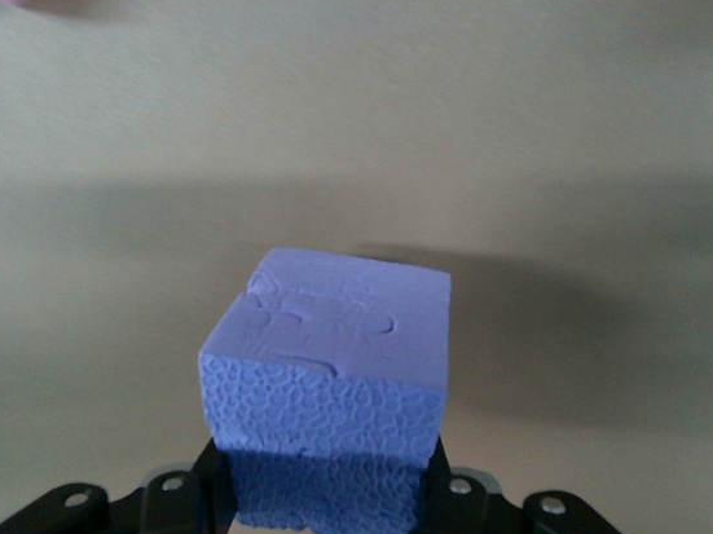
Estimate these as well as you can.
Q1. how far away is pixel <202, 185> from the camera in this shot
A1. 20.9 cm, roughly.

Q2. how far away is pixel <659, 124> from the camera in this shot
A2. 18.6 cm, roughly.

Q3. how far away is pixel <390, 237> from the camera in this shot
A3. 20.9 cm, roughly.

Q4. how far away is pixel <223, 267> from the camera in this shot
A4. 21.9 cm, roughly.

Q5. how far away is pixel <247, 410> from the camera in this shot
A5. 12.0 cm, roughly.

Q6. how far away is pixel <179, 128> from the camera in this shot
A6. 20.3 cm, roughly.

